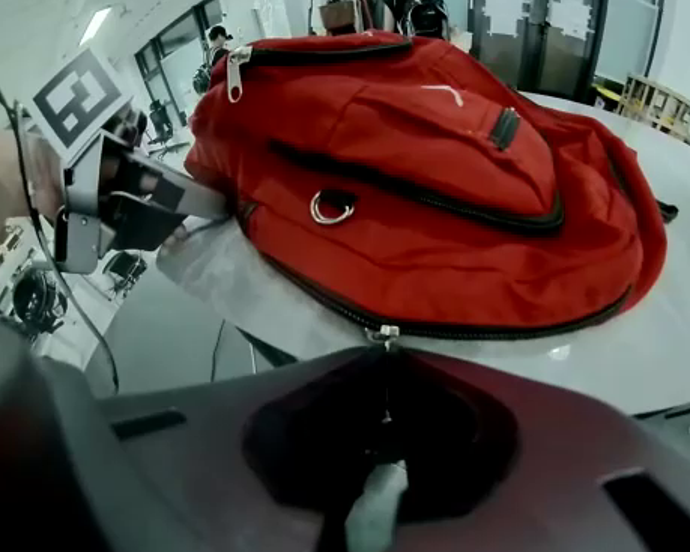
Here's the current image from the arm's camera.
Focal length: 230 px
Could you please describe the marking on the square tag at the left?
Black-and-white blocky square pattern

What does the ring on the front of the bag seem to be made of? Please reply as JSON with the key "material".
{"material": "metal"}

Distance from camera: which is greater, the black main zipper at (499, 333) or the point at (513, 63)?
point at (513, 63)

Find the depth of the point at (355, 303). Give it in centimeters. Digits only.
13.4

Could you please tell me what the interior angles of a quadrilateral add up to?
The interior angles of a quadrilateral add up to 360 degrees.

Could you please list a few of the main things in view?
Red bag, table, gripper, square marker, person

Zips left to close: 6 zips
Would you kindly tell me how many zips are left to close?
6 zips

